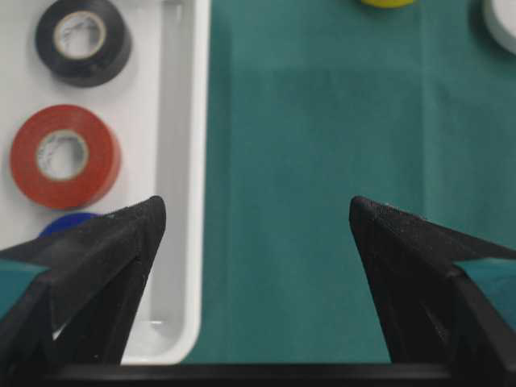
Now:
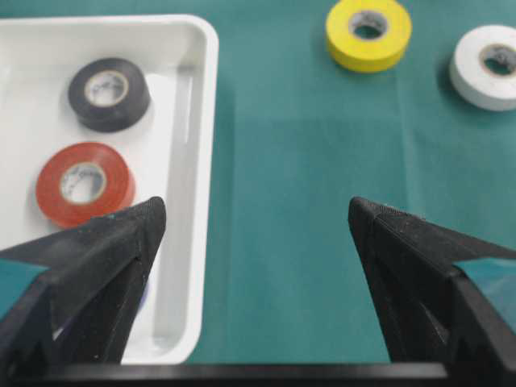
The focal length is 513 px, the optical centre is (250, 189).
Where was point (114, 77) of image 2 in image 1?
[88, 18]
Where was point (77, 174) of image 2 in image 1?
[54, 141]
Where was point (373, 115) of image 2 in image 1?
[392, 64]
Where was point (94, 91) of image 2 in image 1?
[66, 35]
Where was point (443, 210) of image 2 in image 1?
[462, 180]
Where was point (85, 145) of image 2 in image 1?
[60, 109]
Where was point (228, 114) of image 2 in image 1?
[223, 62]
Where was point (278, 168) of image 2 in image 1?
[281, 130]
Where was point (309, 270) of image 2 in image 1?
[314, 248]
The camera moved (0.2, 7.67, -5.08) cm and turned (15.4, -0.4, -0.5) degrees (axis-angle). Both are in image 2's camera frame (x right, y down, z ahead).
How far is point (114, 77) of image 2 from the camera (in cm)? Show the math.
Match in image 1: (88, 18)
Lens distortion: small
With the camera's turn undone = (88, 18) rotated by (-15.4, 0.4, 0.5) degrees = (101, 161)
Disparity in y = 161 - 77 = 84 px
Pixels from centre = 161 - 189 = -28 px
Depth = (focal length * move down - pixels from centre * move ahead) / disparity = (513 * 7.67 - (-28) * (-5.08)) / 84 = (3934.71 - 142.24) / 84 = 3792.47 / 84 = 45.1 cm
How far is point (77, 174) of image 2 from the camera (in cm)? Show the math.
Match in image 1: (54, 141)
Lens distortion: small
With the camera's turn undone = (54, 141) rotated by (-15.4, 0.4, 0.5) degrees = (56, 278)
Disparity in y = 278 - 174 = 104 px
Pixels from centre = 278 - 189 = 89 px
Depth = (focal length * move down - pixels from centre * move ahead) / disparity = (513 * 7.67 - 89 * (-5.08)) / 104 = (3934.71 - (-452.12)) / 104 = 4386.83 / 104 = 42.2 cm
